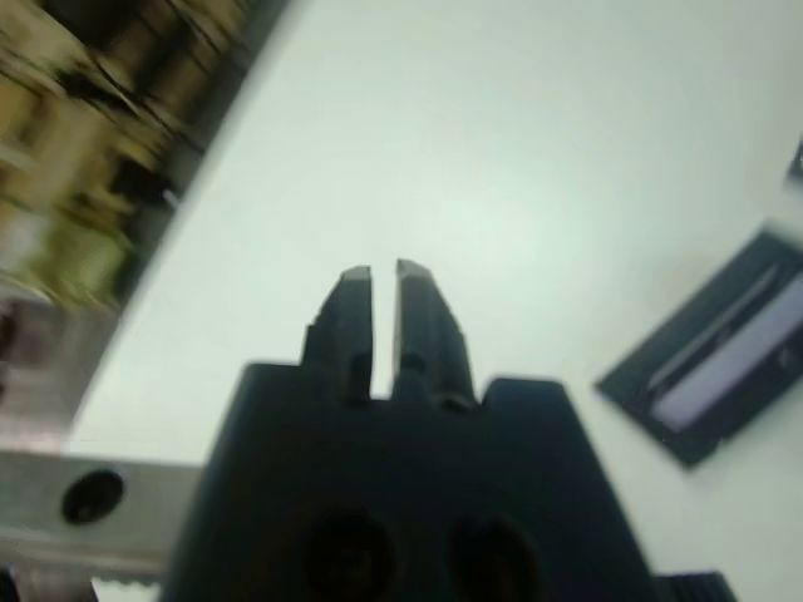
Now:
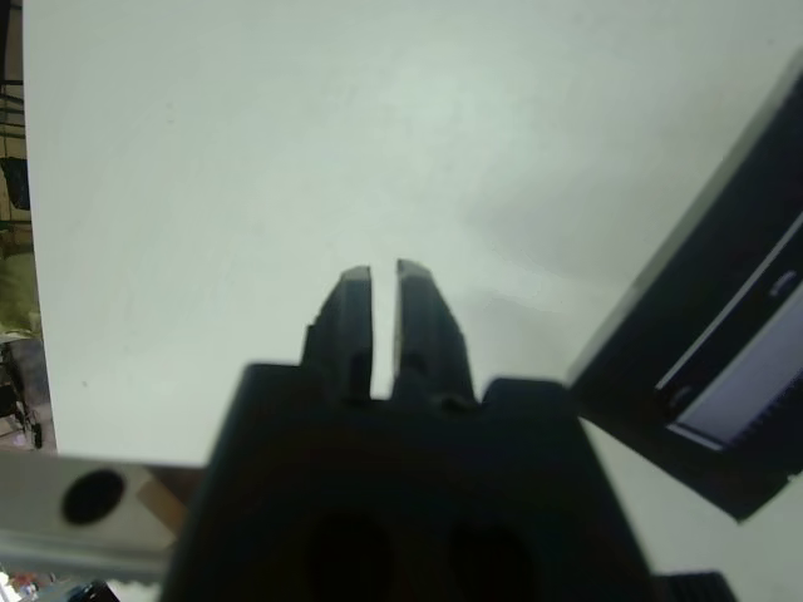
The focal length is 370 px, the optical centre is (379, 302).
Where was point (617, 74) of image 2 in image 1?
[653, 234]
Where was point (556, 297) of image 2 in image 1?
[593, 343]
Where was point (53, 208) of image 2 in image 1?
[214, 201]
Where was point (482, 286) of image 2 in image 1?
[547, 327]
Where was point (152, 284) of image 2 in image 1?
[283, 274]
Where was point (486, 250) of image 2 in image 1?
[555, 306]
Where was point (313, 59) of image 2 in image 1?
[473, 175]
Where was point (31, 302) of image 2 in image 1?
[74, 274]
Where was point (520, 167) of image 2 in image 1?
[588, 265]
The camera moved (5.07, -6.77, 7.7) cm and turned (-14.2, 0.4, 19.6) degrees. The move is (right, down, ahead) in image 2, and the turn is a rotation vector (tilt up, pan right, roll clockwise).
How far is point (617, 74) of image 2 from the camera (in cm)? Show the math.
Same point in image 1: (653, 234)
Lens distortion: small
Corrected for the turn = (653, 234) rotated by (14.2, -0.4, -19.6) degrees = (621, 33)
Disparity in y = 33 − 74 = -41 px
Pixels from centre = 33 − 302 = -269 px
Depth = (focal length × move down − pixels from centre × move ahead) ÷ disparity = (370 × (-6.77) − (-269) × 7.7) ÷ (-41) = (-2504.9 − (-2071.3)) ÷ (-41) = -433.6 ÷ (-41) = 10.6 cm
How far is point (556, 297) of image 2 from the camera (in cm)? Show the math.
Same point in image 1: (593, 343)
Lens distortion: small
Corrected for the turn = (593, 343) rotated by (14.2, -0.4, -19.6) degrees = (581, 177)
Disparity in y = 177 − 297 = -120 px
Pixels from centre = 177 − 302 = -125 px
Depth = (focal length × move down − pixels from centre × move ahead) ÷ disparity = (370 × (-6.77) − (-125) × 7.7) ÷ (-120) = (-2504.9 − (-962.5)) ÷ (-120) = -1542.4 ÷ (-120) = 12.9 cm
